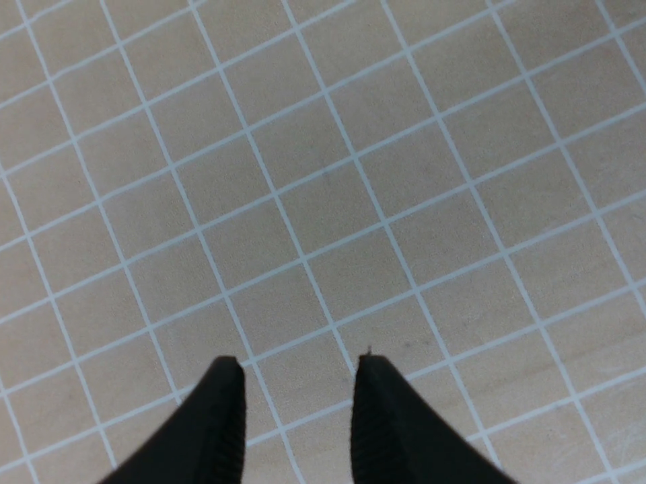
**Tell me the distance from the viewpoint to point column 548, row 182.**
12.5 inches

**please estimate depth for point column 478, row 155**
12.7 inches

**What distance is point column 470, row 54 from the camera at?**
12.8 inches

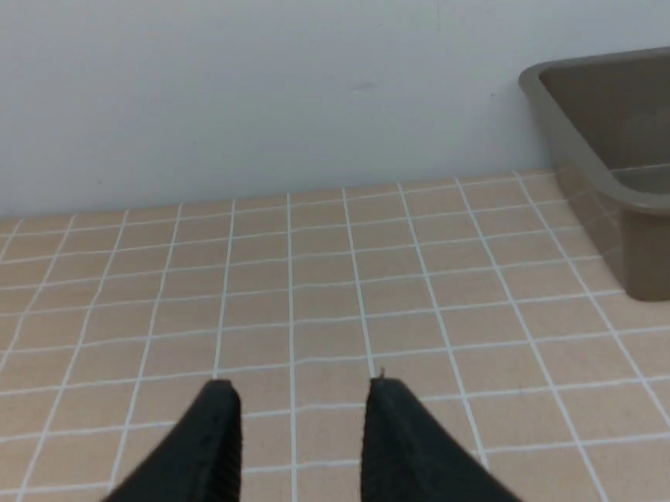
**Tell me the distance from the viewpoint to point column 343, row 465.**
14.1 inches

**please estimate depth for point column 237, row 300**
19.0 inches

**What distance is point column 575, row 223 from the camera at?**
21.0 inches

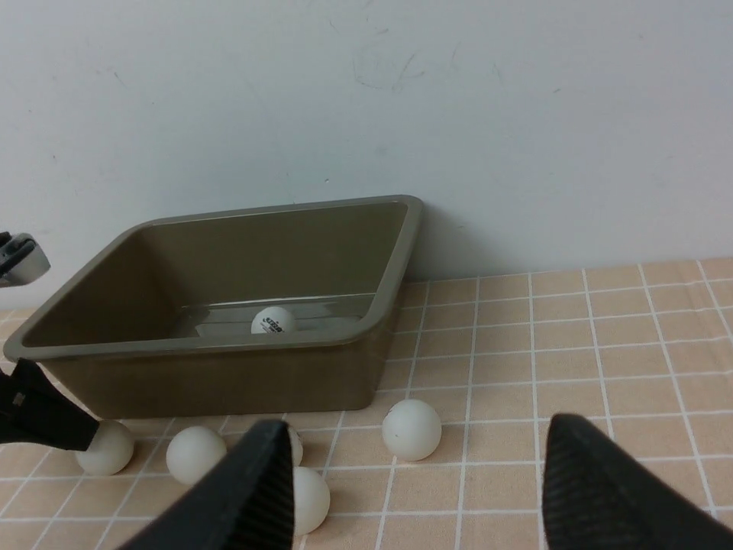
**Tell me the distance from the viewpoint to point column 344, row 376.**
19.4 inches

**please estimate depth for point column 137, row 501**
19.3 inches

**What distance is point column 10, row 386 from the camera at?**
16.7 inches

